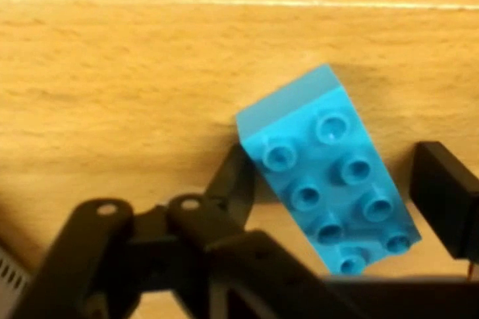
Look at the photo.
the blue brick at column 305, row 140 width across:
33 mm
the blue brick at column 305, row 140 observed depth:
146 mm
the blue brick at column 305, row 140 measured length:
69 mm
